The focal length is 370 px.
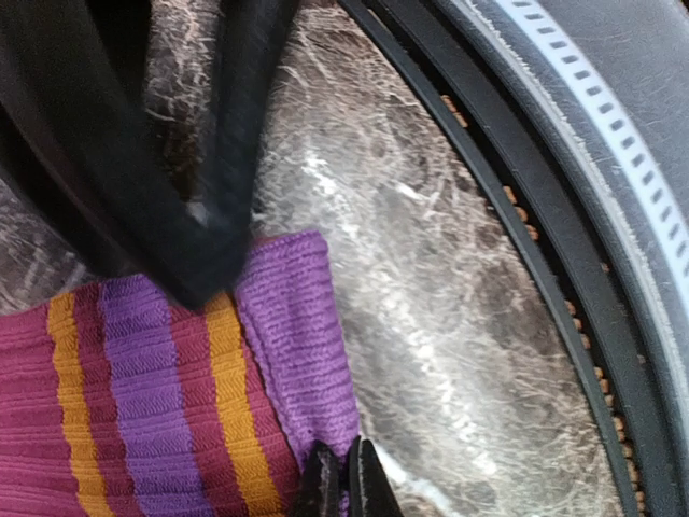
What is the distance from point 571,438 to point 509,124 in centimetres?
12.9

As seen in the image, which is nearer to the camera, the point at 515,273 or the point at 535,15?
the point at 515,273

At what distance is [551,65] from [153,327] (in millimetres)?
208

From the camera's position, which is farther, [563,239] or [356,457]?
[563,239]

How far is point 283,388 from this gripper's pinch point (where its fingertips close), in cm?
2.6

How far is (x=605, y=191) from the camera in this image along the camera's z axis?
5.29 inches

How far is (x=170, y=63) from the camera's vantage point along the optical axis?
12.0cm

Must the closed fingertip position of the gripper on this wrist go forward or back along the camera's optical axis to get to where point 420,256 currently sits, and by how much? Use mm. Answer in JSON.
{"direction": "forward", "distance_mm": 25}

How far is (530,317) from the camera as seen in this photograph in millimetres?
118

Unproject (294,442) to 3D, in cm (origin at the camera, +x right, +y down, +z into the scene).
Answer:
(-1.1, 4.9, 9.2)

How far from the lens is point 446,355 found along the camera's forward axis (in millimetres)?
111

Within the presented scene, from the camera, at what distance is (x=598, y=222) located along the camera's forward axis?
13.2 cm

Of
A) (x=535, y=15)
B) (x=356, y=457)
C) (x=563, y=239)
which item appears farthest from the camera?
(x=535, y=15)

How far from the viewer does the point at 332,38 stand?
13.4 centimetres

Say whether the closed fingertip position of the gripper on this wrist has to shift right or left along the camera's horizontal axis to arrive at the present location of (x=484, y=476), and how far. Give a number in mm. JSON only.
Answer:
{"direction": "right", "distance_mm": 48}

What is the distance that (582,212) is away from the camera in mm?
133

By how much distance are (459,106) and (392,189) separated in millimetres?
54

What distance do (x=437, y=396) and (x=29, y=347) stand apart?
0.132m

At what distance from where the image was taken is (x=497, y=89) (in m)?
0.140

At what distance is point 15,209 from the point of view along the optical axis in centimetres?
9.9

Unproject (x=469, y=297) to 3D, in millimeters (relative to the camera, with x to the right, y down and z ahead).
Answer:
(44, 12, 116)

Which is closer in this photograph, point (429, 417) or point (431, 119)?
point (429, 417)

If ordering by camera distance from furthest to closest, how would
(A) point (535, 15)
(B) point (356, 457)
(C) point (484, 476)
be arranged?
(A) point (535, 15)
(C) point (484, 476)
(B) point (356, 457)

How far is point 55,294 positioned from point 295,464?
9.2 centimetres

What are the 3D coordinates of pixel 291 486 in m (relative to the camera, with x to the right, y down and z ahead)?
(-0.012, 0.064, 0.090)

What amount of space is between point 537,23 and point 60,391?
0.272 m

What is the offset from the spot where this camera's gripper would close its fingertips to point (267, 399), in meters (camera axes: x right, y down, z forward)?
(-0.021, -0.016, 0.002)
